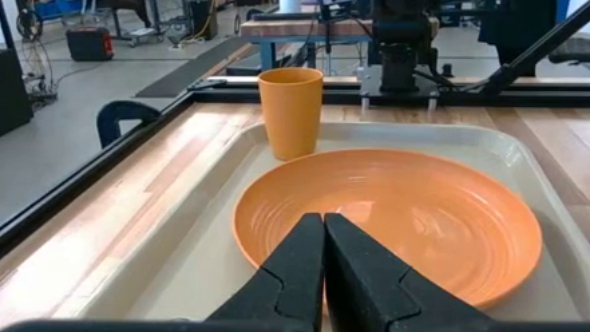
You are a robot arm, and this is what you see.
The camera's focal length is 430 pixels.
| further back: pixel (571,114) or pixel (105,162) | Pixel (571,114) |
| measured depth of pixel (293,117) | 0.506 m |
| pixel (123,208) distance to camera | 0.464 m |
| pixel (59,109) depth (from camera) | 3.505 m |
| depth reading for pixel (410,146) | 0.568 m |
| measured distance pixel (293,117) to pixel (123,208) | 0.214 m |
